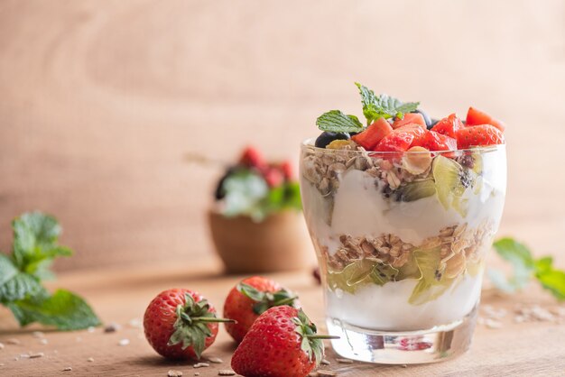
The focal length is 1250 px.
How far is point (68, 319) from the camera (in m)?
0.586
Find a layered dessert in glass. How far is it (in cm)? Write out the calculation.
Pixel: (402, 226)
Opposite edges: (397, 362), (408, 105)
Size in pixels = √((408 - 397)² + (362 - 105)²) = 257 px
Real size ≈ 10.4 cm
Depth = focal length × real size / size in pixels = 1250 × 10.4 / 257 = 50.6 cm
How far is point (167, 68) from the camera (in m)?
0.749
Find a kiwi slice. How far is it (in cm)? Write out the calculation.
Pixel: (452, 183)
Opposite edges: (442, 156), (463, 216)
Size in pixels = √((463 - 442)² + (216 - 156)²) = 64 px
Real size ≈ 2.5 cm
Depth = focal length × real size / size in pixels = 1250 × 2.5 / 64 = 48.8 cm
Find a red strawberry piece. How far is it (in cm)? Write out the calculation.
Pixel: (180, 324)
Opposite edges: (143, 319), (229, 320)
Size in pixels = √((229 - 143)² + (320 - 319)²) = 86 px
Real size ≈ 3.5 cm
Depth = focal length × real size / size in pixels = 1250 × 3.5 / 86 = 50.9 cm
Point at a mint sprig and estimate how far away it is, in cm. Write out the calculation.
Pixel: (368, 111)
Opposite edges: (316, 124), (419, 102)
Size in pixels = √((419 - 316)² + (124 - 102)²) = 105 px
Real size ≈ 4.3 cm
Depth = focal length × real size / size in pixels = 1250 × 4.3 / 105 = 51.2 cm
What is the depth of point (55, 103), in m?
0.715
